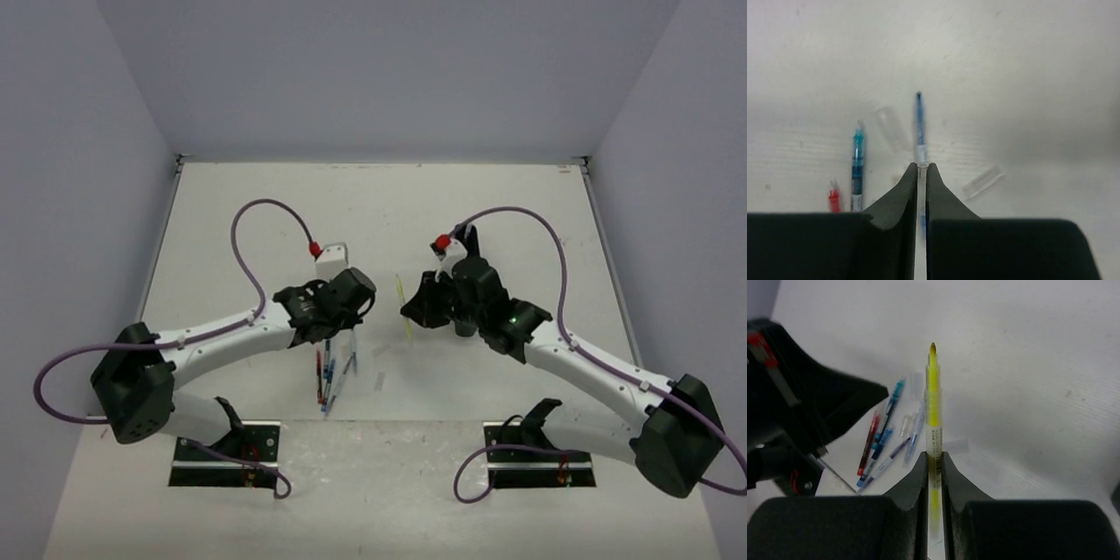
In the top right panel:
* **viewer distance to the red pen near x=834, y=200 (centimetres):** 22.1
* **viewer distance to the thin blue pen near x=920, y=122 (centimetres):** 22.3
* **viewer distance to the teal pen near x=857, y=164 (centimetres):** 21.8
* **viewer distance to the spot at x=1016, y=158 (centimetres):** 24.6
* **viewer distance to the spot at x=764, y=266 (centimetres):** 3.1
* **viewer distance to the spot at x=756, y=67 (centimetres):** 19.7
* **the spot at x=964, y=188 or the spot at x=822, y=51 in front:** spot at x=822, y=51
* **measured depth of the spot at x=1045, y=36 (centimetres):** 22.9
